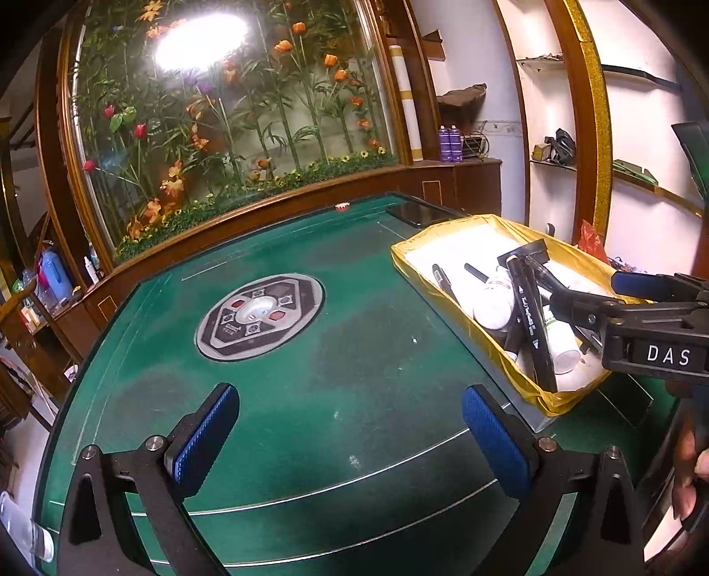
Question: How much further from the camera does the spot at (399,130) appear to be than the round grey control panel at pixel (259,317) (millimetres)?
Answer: 930

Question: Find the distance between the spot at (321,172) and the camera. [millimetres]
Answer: 1321

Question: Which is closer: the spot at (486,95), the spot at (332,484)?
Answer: spot at (332,484)

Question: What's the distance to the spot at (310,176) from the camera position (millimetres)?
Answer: 1306

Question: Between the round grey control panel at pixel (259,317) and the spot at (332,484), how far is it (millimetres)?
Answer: 243

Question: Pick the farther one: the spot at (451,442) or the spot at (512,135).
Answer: spot at (512,135)

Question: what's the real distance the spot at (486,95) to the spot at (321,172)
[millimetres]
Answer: 1164

